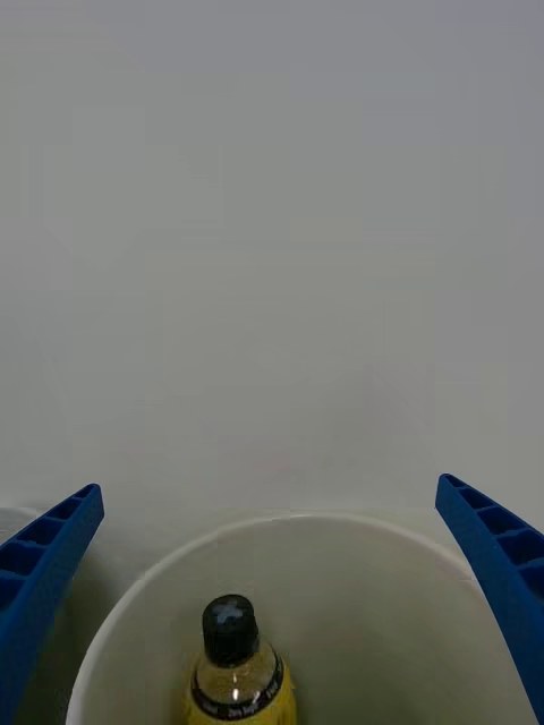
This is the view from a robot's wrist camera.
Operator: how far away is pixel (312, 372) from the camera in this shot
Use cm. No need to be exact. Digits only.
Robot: 28
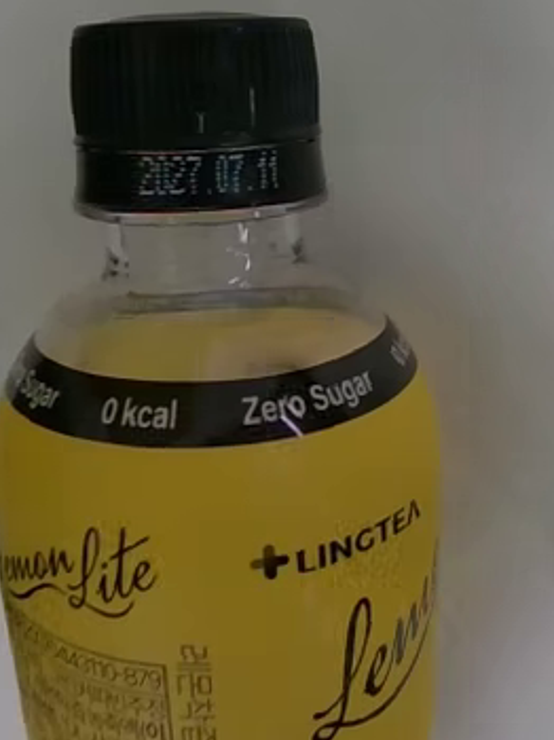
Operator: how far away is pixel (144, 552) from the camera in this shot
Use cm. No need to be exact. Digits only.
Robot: 9
